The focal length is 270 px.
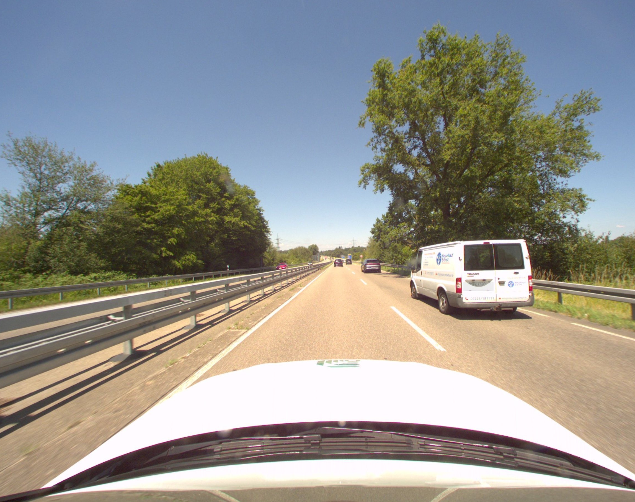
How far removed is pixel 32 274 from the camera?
1982cm

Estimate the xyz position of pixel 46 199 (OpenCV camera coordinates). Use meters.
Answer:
(-18.45, -3.48, 19.87)

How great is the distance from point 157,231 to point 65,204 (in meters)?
6.35

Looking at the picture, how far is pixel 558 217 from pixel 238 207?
3338 centimetres

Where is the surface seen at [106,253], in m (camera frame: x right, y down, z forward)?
(-16.63, 0.26, 22.53)

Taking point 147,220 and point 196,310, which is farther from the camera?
point 147,220

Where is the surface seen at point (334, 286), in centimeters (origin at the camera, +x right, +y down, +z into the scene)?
(102, 202, 1506)

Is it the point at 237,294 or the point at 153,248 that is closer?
the point at 237,294

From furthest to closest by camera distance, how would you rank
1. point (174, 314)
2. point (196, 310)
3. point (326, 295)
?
point (326, 295) > point (196, 310) > point (174, 314)

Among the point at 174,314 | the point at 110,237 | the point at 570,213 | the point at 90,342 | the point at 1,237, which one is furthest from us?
the point at 110,237

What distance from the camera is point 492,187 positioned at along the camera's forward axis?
1965 cm

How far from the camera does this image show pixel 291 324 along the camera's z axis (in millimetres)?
6467

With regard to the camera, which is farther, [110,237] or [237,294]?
[110,237]

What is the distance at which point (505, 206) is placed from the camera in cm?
1898

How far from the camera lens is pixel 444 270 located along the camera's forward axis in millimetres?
6990

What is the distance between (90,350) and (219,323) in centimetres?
330

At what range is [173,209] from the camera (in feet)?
93.8

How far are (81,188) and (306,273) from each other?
19837mm

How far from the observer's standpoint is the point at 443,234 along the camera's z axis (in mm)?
20146

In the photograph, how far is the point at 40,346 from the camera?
305 cm

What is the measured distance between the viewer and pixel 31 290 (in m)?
12.7

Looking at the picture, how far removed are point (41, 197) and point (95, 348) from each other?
23.8m

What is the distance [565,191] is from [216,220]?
110 feet
